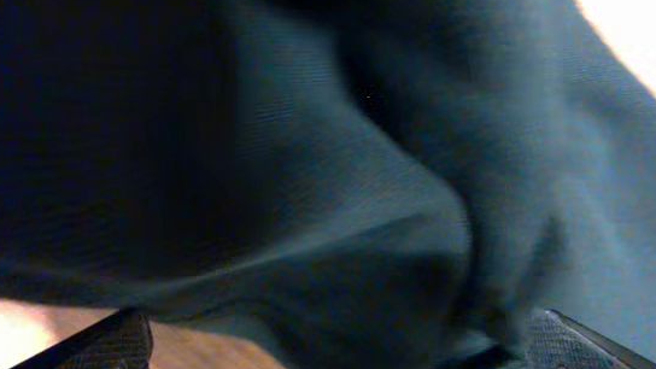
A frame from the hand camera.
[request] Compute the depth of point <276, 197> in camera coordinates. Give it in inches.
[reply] 5.0 inches or so.
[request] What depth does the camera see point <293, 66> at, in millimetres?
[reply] Approximately 134 millimetres.
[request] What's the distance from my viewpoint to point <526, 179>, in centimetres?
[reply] Its depth is about 12.8 centimetres.
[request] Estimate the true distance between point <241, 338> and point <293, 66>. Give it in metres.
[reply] Around 0.092 metres, point to point.
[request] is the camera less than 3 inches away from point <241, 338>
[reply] No
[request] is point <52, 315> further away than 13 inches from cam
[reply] No
